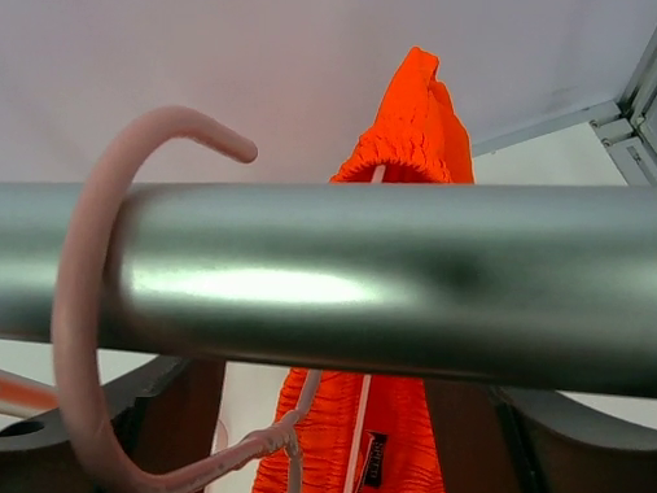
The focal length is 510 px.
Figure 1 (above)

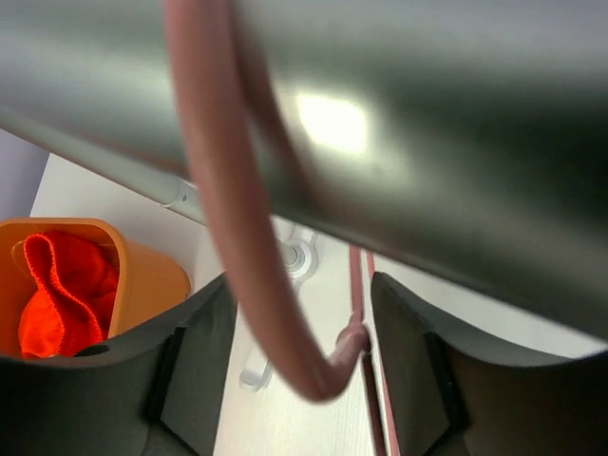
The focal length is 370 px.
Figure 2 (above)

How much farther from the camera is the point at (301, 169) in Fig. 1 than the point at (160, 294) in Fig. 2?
4 inches.
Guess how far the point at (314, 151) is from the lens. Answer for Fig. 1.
22 inches.
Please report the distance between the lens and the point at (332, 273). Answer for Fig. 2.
20 inches.
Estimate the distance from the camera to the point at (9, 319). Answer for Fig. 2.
22 inches.
